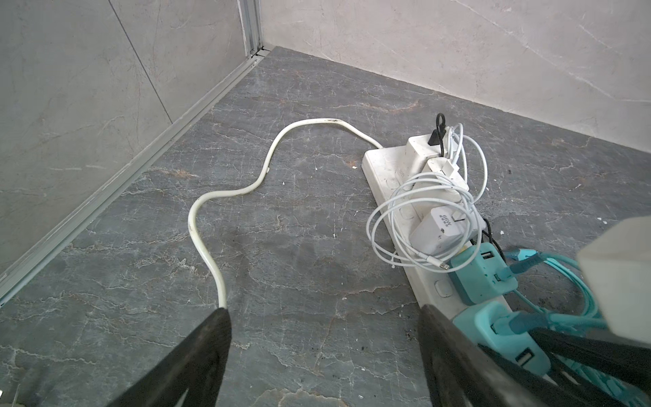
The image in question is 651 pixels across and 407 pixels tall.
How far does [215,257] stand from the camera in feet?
0.841

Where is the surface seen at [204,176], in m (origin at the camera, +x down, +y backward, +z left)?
(-0.022, -0.316, 0.169)

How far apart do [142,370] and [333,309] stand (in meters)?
0.175

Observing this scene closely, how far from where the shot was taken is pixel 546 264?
28.6 cm

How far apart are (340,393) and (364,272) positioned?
105 millimetres

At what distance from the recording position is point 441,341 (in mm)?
75

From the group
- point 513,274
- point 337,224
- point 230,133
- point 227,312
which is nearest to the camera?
point 227,312

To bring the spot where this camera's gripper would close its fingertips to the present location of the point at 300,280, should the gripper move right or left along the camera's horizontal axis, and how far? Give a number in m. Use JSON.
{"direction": "left", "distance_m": 0.027}

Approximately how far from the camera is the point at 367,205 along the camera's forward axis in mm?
313

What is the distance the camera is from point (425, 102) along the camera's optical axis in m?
0.460

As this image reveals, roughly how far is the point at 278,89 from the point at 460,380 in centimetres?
46.6

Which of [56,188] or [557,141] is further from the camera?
[557,141]

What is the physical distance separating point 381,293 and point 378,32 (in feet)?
1.568

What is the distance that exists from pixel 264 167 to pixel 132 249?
17.4 cm

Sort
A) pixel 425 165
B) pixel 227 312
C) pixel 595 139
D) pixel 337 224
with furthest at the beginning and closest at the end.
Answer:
pixel 595 139 → pixel 337 224 → pixel 425 165 → pixel 227 312

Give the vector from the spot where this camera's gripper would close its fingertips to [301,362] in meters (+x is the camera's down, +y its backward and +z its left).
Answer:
(0.096, -0.116, 0.022)

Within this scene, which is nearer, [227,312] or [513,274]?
[227,312]

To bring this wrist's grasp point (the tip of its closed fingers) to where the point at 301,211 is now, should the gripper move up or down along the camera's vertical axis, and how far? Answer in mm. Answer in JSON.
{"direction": "up", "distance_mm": 29}

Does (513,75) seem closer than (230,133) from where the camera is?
No

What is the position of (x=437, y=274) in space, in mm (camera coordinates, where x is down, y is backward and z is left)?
(79, -235, -116)

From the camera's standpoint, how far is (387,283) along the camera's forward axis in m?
0.256

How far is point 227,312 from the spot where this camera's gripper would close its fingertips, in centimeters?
4.1

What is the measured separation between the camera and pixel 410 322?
9.31 inches

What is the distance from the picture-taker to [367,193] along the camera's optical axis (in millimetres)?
324

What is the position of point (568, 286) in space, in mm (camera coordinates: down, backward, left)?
(106, -272, -291)

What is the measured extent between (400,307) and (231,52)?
582mm

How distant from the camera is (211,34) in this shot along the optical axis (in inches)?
17.93
